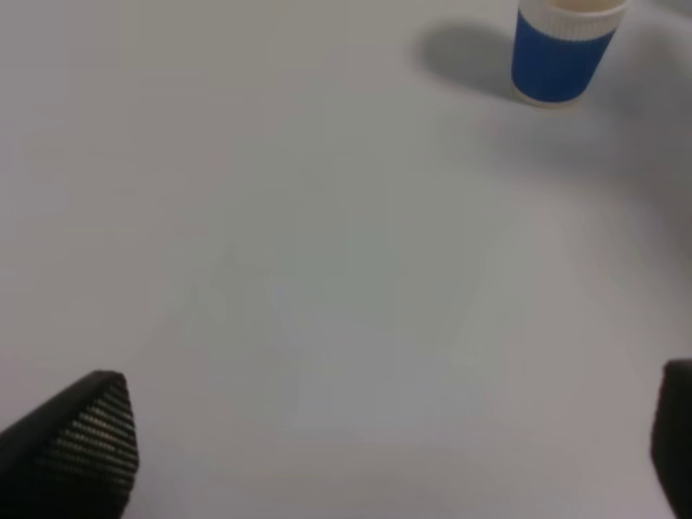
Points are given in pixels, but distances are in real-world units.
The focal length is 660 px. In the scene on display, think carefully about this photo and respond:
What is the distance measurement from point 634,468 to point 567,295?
0.101m

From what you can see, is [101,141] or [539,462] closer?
[539,462]

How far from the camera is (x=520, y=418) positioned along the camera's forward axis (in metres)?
0.328

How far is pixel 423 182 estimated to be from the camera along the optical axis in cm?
43.7

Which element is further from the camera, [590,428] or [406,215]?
[406,215]

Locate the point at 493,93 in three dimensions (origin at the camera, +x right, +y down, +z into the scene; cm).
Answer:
(11.2, -12.2, 49.7)

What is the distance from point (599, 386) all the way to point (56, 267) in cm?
30.9

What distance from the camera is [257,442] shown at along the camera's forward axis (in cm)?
31.9

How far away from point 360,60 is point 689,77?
0.253m

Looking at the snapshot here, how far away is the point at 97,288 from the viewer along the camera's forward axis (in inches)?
14.91

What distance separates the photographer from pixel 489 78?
0.509 m

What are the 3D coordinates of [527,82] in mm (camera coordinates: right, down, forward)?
(131, -124, 476)

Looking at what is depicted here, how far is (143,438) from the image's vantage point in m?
0.321

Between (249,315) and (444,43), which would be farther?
(444,43)

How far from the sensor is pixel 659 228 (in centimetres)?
41.0

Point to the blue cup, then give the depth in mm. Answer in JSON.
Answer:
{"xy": [562, 54], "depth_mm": 441}

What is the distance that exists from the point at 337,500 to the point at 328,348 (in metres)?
0.081

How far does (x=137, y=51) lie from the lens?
531 millimetres
